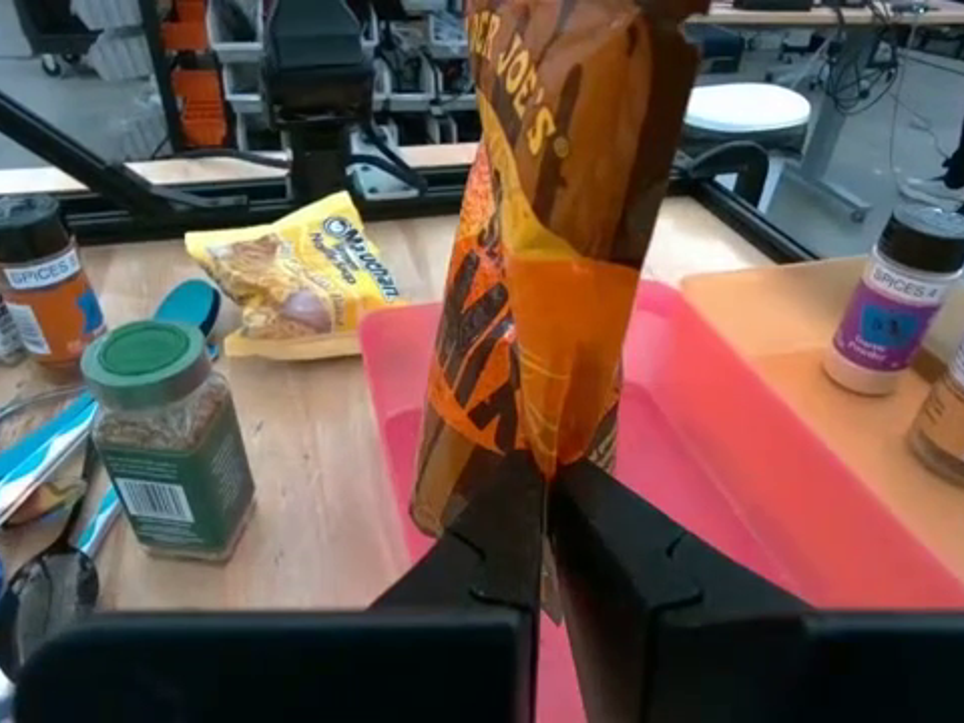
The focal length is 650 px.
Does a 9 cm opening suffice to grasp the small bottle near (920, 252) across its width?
yes
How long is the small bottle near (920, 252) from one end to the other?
about 11.4 cm
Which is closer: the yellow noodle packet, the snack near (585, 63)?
the snack
